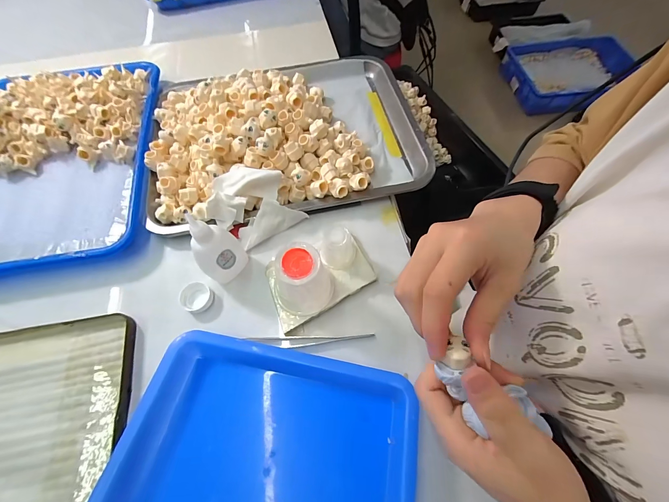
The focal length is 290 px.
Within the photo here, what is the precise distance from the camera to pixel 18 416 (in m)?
0.25

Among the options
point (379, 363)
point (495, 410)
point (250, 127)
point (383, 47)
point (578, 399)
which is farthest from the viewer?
point (383, 47)

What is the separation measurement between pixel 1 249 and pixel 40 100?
212mm

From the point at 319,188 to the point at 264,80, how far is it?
18.6cm

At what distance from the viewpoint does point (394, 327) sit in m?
0.28

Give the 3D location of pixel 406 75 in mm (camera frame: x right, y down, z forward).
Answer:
(184, -444, 740)

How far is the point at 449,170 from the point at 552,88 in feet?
4.23

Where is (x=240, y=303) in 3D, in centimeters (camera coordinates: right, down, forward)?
(-9.6, 5.4, 30.1)

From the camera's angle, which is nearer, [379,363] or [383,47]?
[379,363]

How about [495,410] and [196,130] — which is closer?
[495,410]

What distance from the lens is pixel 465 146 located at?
2.263 feet

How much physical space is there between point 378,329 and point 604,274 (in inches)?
6.82

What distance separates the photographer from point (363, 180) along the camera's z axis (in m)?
0.33

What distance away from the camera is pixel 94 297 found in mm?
306

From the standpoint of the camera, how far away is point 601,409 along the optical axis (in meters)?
0.17

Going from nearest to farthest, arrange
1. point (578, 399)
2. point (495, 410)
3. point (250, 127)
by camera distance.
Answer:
point (495, 410), point (578, 399), point (250, 127)

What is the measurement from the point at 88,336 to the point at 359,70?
0.49 meters

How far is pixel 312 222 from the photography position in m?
0.34

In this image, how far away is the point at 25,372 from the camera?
0.27 m

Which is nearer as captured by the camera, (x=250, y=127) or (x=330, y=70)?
(x=250, y=127)

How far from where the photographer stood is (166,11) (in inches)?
21.25

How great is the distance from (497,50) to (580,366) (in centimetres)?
196.4

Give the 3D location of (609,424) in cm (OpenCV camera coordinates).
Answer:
(15.9, 10.0, 16.9)
